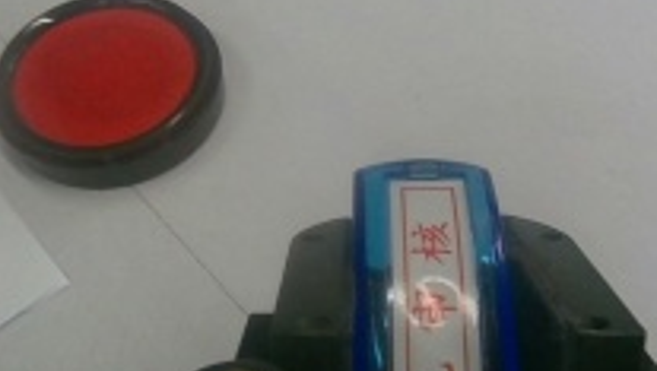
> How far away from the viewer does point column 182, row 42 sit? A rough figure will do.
Roughly 22 cm.
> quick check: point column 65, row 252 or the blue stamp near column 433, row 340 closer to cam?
The blue stamp near column 433, row 340.
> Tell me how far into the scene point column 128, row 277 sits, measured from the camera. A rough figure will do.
Roughly 19 cm.
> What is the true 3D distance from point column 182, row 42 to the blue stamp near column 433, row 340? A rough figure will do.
Roughly 17 cm.
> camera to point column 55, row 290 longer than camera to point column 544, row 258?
Yes.
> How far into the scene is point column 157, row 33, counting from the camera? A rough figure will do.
Roughly 22 cm.
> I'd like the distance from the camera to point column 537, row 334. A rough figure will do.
Roughly 8 cm.
